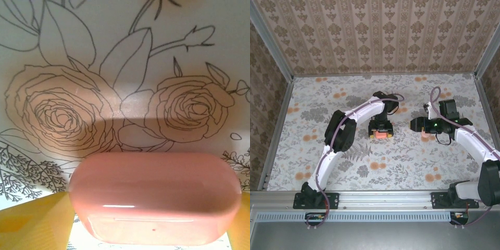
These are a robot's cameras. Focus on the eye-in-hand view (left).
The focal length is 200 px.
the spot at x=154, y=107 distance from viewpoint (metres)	0.064
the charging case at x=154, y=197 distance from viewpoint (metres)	0.061
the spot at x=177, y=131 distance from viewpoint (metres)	0.069
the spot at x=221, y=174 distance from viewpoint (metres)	0.061
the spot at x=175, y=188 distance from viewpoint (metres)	0.060
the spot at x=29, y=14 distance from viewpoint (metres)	0.052
